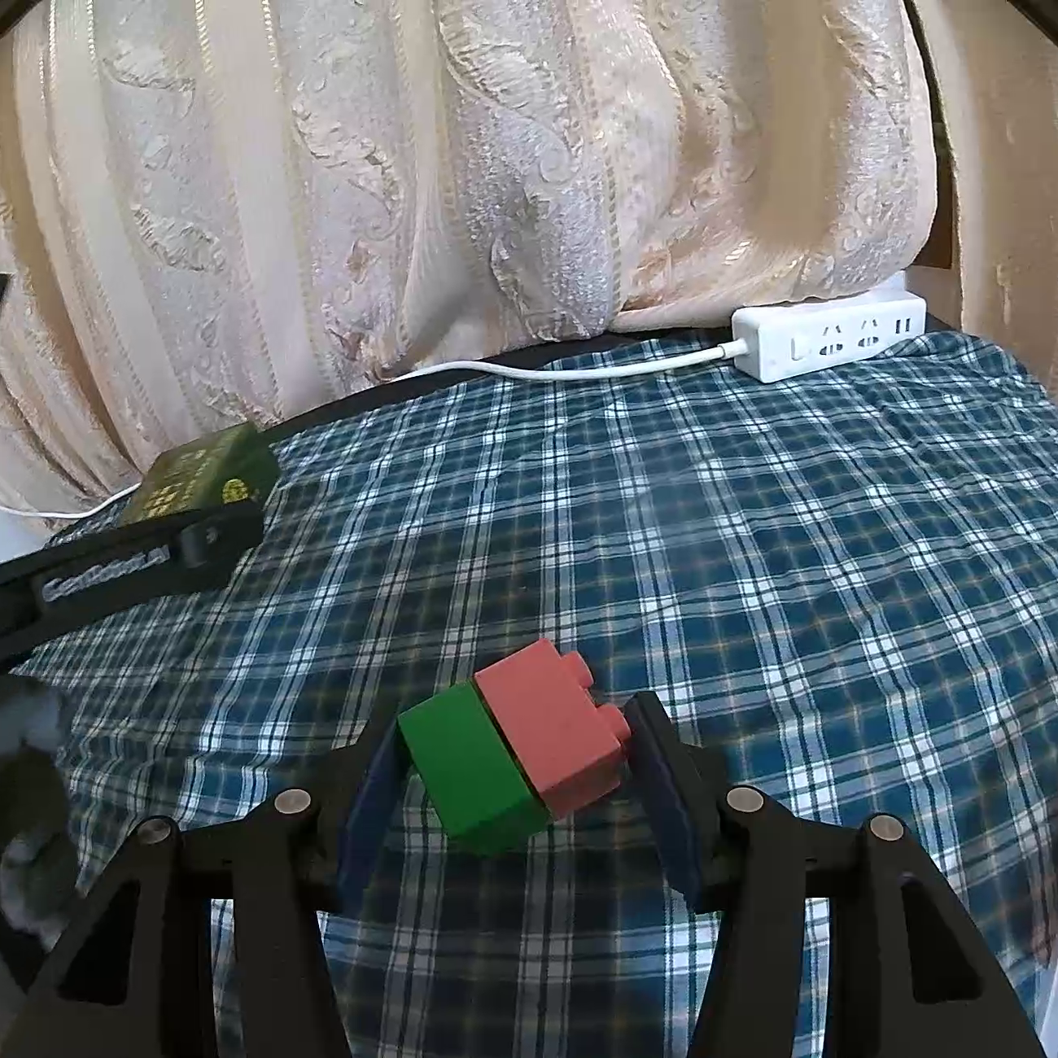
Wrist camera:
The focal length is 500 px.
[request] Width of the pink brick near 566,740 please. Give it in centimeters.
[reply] About 2 centimetres.
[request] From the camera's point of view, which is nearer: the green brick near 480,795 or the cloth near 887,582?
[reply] The green brick.
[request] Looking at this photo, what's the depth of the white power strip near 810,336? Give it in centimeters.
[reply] About 26 centimetres.
